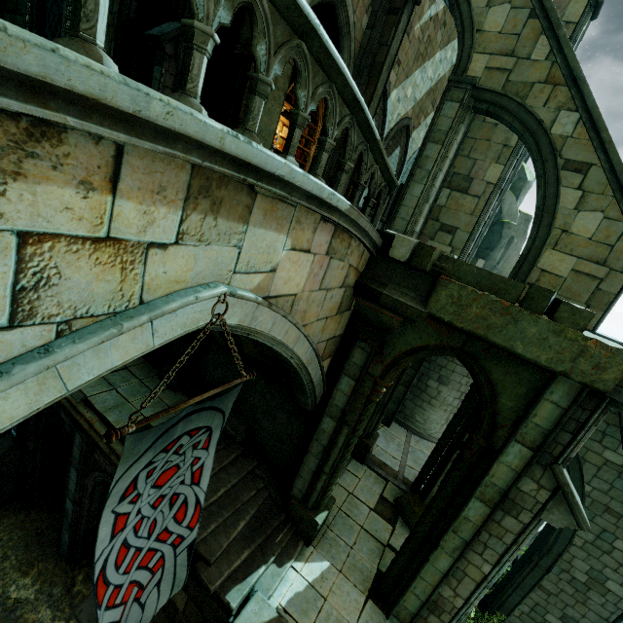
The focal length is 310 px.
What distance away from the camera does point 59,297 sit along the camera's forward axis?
2.07 metres

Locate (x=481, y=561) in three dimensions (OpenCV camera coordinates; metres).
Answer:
(3.42, 5.02, 6.27)

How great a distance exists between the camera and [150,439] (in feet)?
10.5

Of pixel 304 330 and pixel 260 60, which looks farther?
pixel 304 330

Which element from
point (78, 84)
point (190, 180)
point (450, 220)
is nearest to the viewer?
point (78, 84)

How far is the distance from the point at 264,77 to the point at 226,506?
8.72 meters

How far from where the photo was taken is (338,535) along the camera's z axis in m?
8.88

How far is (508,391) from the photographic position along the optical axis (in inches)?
224

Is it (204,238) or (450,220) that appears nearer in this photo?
(204,238)

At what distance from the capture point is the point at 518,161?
49.8ft

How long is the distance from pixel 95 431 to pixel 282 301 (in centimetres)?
719

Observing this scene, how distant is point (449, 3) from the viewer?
8.89 meters

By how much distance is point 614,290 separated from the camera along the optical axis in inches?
305

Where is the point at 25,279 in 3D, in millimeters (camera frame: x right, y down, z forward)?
(-1716, -190, 1871)

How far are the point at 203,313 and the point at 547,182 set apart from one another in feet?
31.2

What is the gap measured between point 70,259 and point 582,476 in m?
12.1

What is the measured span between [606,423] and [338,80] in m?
10.3

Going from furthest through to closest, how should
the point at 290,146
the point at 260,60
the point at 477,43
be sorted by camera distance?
the point at 477,43, the point at 290,146, the point at 260,60

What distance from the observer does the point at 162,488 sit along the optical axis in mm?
4086

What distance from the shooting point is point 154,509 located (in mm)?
4180

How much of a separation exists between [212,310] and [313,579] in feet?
26.4

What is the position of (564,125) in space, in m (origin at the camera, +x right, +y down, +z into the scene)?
(6.38, -4.71, 7.86)
